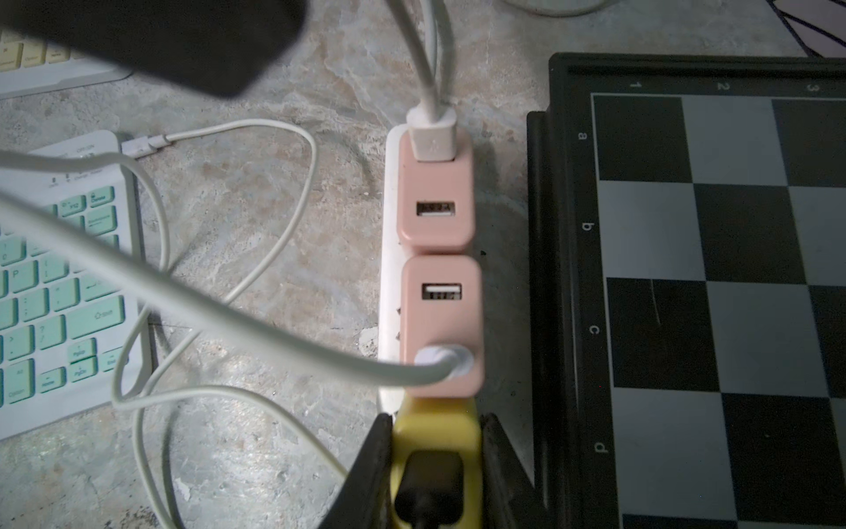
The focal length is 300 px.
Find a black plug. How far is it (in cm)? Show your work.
Location: (430, 477)
Opposite edges: (399, 489), (463, 490)
Span in pixels = √((463 − 399)² + (490 − 489)²) = 64 px
Real span ≈ 1.4 cm
Depth = focal length × real span ÷ span in pixels = 300 × 1.4 ÷ 64 = 6.6 cm
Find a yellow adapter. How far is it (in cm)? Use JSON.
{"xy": [435, 426], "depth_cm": 7.3}
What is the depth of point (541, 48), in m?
0.184
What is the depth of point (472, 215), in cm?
9.4
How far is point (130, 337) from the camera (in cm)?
15.9
